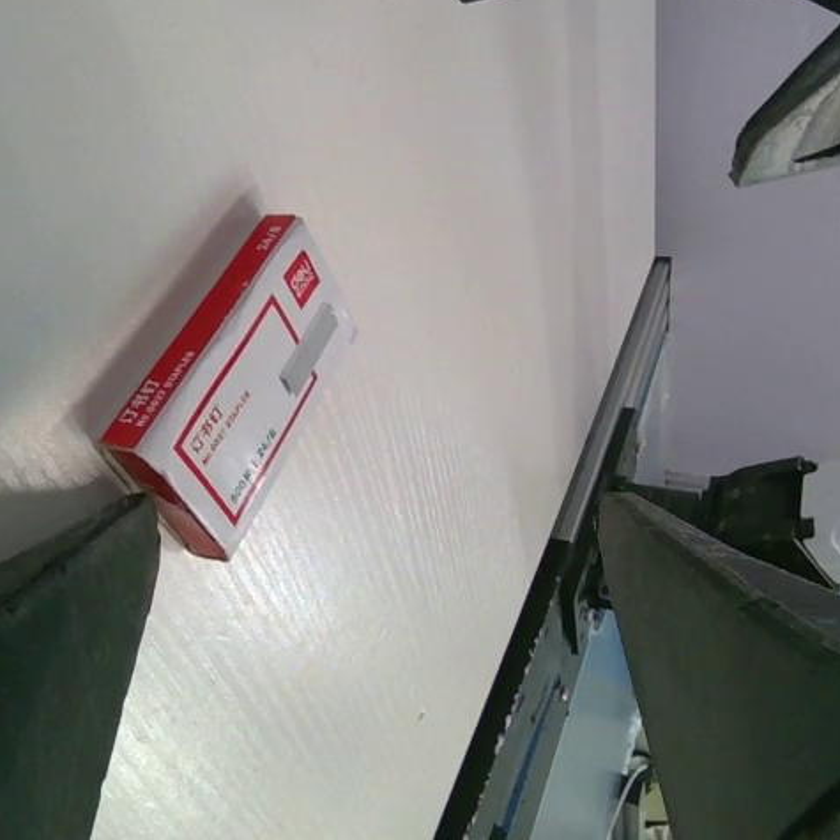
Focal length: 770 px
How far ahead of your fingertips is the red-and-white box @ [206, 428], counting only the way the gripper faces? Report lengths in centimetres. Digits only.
1.2

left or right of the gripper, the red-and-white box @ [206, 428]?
left

